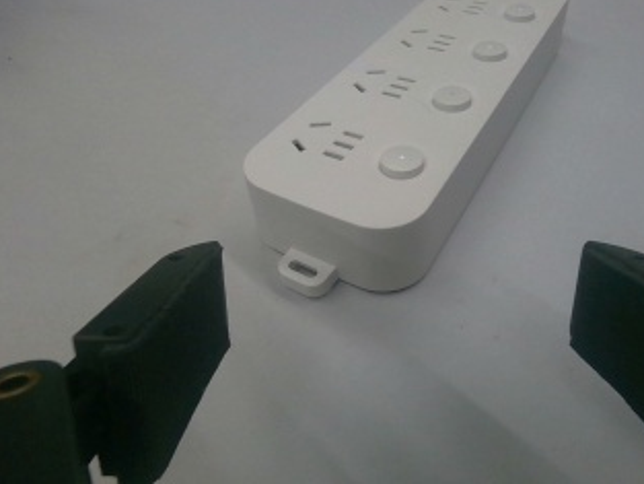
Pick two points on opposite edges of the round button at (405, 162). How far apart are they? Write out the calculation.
Physical size: about 1.4 cm
Edges: (379, 162), (424, 162)
Apparent size = 424 - 379 = 45 px
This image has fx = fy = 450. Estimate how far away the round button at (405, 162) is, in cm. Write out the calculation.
Distance from the camera = focal length * physical size / apparent size = 450 * 1.4 / 45 = 14.0 cm
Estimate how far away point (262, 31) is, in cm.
29.2
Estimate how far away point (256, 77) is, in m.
0.252
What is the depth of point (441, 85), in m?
0.176
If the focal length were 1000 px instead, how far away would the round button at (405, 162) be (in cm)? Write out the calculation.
Distance from the camera = focal length * physical size / apparent size = 1000 * 1.4 / 45 = 31.1 cm
